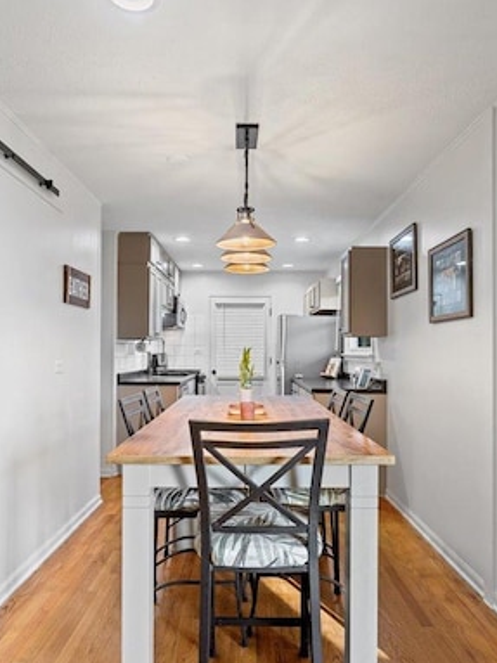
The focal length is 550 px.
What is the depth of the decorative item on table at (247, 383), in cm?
268.9
